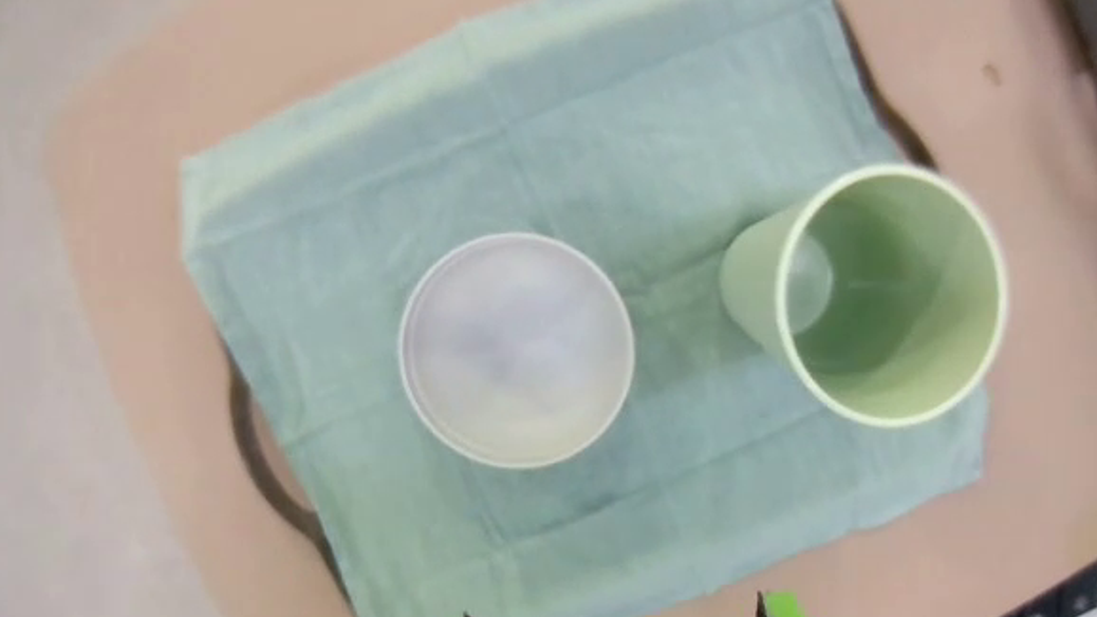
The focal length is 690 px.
A string stretched from the green cloth mat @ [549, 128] to the white round bowl @ [519, 350] would measure 11.8 centimeters.
The z-distance from the camera to the white round bowl is 36.0 centimeters.
The width across the white round bowl works out to 12.2 centimeters.
In camera coordinates, the green cloth mat has a depth of 34.3 centimeters.
